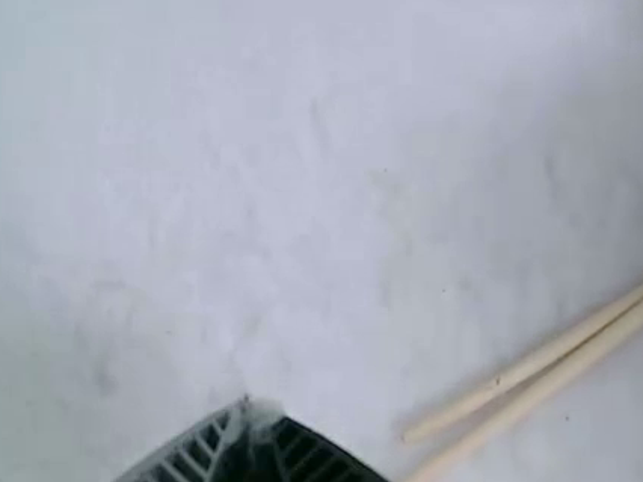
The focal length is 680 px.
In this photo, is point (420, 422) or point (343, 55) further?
point (343, 55)

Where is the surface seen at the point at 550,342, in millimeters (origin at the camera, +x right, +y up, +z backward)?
(65, -29, -197)

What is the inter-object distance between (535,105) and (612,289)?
2.42 inches

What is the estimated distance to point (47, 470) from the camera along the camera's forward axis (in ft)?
0.64

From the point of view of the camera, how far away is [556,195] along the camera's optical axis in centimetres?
21.0

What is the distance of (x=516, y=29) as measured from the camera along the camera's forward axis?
0.745ft

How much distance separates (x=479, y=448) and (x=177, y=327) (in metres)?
0.10

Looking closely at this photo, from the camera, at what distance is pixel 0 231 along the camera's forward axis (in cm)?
21.9

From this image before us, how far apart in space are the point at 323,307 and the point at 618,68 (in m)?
0.12

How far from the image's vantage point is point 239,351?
0.663 feet

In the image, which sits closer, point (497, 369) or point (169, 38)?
point (497, 369)

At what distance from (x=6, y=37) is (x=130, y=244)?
0.09 m

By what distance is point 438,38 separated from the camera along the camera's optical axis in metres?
0.23

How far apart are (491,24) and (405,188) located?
0.06 m

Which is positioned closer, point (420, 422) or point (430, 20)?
point (420, 422)

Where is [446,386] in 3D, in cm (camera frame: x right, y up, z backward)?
(3.6, -4.2, -19.5)

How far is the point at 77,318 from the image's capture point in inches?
8.20

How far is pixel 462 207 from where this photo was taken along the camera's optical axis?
211 mm

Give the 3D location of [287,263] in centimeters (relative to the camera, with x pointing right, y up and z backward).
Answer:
(-1.0, -0.7, -20.9)

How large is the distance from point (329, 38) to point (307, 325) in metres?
0.10

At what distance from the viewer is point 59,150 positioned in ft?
0.74
